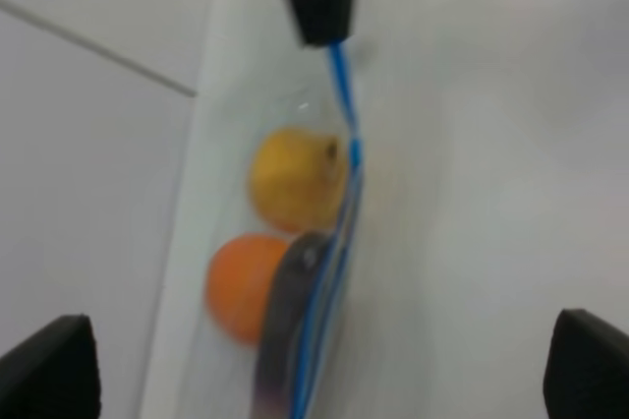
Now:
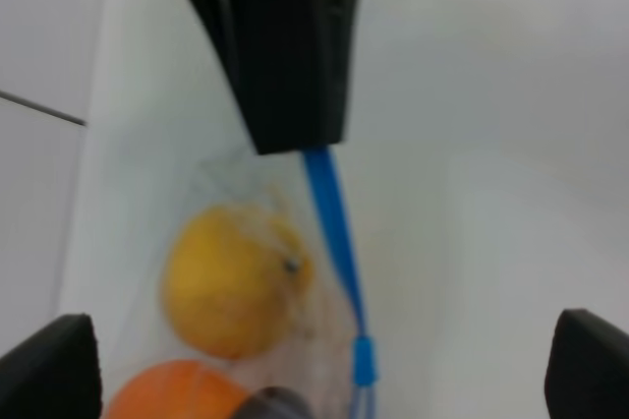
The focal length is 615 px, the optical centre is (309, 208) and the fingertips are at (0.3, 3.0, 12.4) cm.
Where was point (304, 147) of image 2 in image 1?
[331, 42]
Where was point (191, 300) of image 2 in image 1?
[267, 182]
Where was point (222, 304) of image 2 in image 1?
[286, 184]
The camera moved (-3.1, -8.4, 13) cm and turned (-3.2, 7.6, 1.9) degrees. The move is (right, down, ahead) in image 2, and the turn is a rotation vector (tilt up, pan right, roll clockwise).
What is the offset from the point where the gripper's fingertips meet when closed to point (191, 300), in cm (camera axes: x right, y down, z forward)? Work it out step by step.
In image 1: (267, 182)
Lens distortion: small
With the camera's turn undone = (267, 182) rotated by (3.2, -7.6, -1.9) degrees = (182, 149)
Shift in y = 149 − 300 = -151 px
Pixels from centre = 149 − 208 = -59 px
Depth = (focal length × move down − pixels from centre × move ahead) / shift = (615 × (-8.4) − (-59) × 13) / (-151) = (-5166 − (-767)) / (-151) = -4399 / (-151) = 29.1 cm
Right of the camera = (x − centre x) × depth / focal length = (191 − 309) × 29.1 / 615 = -5.6 cm
Down from the camera = (y − centre y) × depth / focal length = (300 − 208) × 29.1 / 615 = 4.4 cm
Offset = (right, down, depth) − fingertips = (-5.6, 4.4, 29.1) − (0.3, 3.0, 12.4) = (-5.9, 1.4, 16.7) cm
Is that point where the fingertips would close? no
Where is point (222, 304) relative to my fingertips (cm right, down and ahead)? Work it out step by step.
In image 1: (286, 184)
Lens distortion: small
With the camera's turn undone = (286, 184) rotated by (3.2, -7.6, -1.9) degrees = (202, 151)
Shift in y = 151 − 304 = -153 px
Pixels from centre = 151 − 208 = -57 px
Depth = (focal length × move down − pixels from centre × move ahead) / shift = (615 × (-8.4) − (-57) × 13) / (-153) = (-5166 − (-741)) / (-153) = -4425 / (-153) = 28.9 cm
Right of the camera = (x − centre x) × depth / focal length = (222 − 309) × 28.9 / 615 = -4.1 cm
Down from the camera = (y − centre y) × depth / focal length = (304 − 208) × 28.9 / 615 = 4.5 cm
Offset = (right, down, depth) − fingertips = (-4.1, 4.5, 28.9) − (0.3, 3.0, 12.4) = (-4.4, 1.5, 16.5) cm
Is that point where the fingertips would close? no
